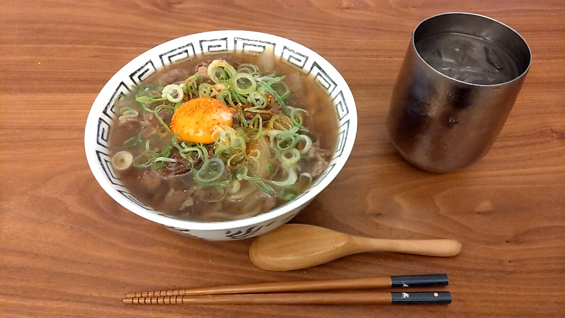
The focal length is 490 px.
Estimate the camera's range to the pair of chopsticks. No need to be exact.
Around 13 in
For a 8 in opening, is the stainless steel cup narrow enough? Write 1 for yes and 0 for no.
1
Measure longest side of the wooden chopstick at pixel column 301, row 298. No need to be exact.
Around 8 in
Please tell me the depth of the stainless steel cup as seen from the camera. No need to be exact.
Around 13 in
Tell me the distance between the camera and the wooden chopstick at pixel column 301, row 298. No need to be exact.
Around 13 in
How far does the camera sit from the wooden spoon? No need to be exact.
Around 13 in
How long is it, the wooden spoon? No need to be exact.
Around 6 in
